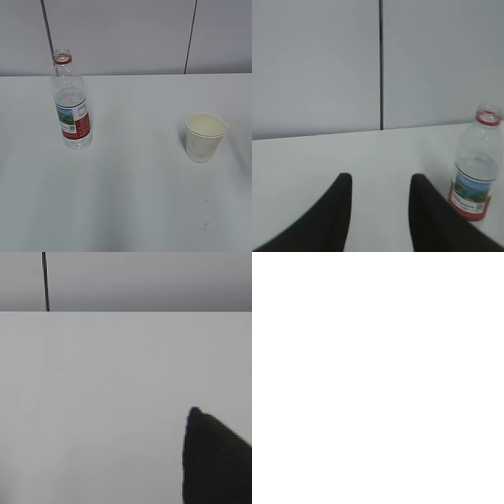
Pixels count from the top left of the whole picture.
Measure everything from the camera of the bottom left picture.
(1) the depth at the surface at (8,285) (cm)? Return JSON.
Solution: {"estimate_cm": 53.6}
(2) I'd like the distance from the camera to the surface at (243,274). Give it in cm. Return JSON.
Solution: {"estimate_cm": 54.6}
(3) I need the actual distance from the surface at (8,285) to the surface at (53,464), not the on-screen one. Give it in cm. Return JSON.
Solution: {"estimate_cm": 25.4}
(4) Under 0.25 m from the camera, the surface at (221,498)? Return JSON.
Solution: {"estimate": true}
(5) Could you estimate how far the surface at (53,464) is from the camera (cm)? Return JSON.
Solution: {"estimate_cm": 37.1}
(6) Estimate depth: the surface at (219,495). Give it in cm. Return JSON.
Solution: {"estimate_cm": 10.5}
